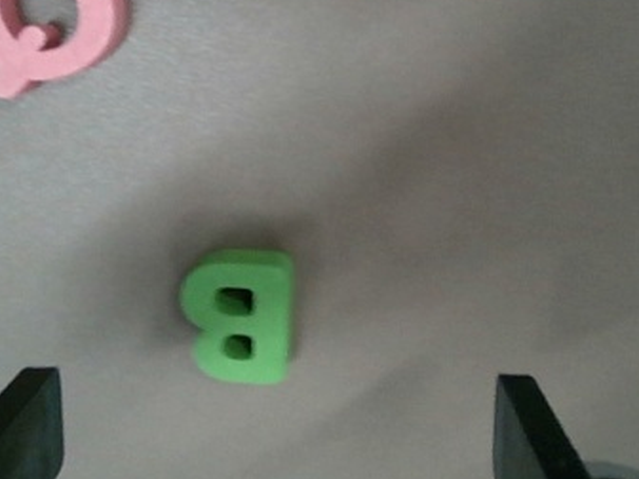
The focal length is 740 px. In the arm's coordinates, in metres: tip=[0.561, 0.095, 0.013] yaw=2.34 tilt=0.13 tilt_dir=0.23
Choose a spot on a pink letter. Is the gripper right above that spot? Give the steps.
Pink letter: at (25, 52)
Going straight down, the gripper lands at: (285, 383)
Gap right in the picture ≈ -0.054 m
Gap up in the picture ≈ 0.080 m
Picture right, in the arm's axes = (cos(yaw), sin(yaw)) = (cos(2.34), sin(2.34)) = (-0.696, 0.718)
Picture up, in the arm's axes = (-sin(yaw), cos(yaw)) = (-0.718, -0.696)
Move = gap right · picture right + gap up · picture up = -0.054 · (-0.696, 0.718) + 0.080 · (-0.718, -0.696) = (-0.020, -0.094) m
New position = tip + move = (0.561, 0.095) + (-0.020, -0.094) = (0.541, 0.001) m
Distance to move = √((-0.020)² + (-0.094)²) = 0.096 m
Lined up (within 0.02 m)? 0.096 ≥ 0.02, so no
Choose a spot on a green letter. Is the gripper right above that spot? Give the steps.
Green letter: at (236, 295)
Going straight down, the gripper lands at: (285, 383)
Gap right in the picture ≈ -0.012 m
Gap up in the picture ≈ 0.020 m
Picture right, in the arm's axes = (cos(yaw), sin(yaw)) = (cos(2.34), sin(2.34)) = (-0.696, 0.718)
Picture up, in the arm's axes = (-sin(yaw), cos(yaw)) = (-0.718, -0.696)
Move = gap right · picture right + gap up · picture up = -0.012 · (-0.696, 0.718) + 0.020 · (-0.718, -0.696) = (-0.006, -0.023) m
New position = tip + move = (0.561, 0.095) + (-0.006, -0.023) = (0.555, 0.072) m
Distance to move = √((-0.006)² + (-0.023)²) = 0.024 m
Lined up (within 0.02 m)? 0.024 ≥ 0.02, so no
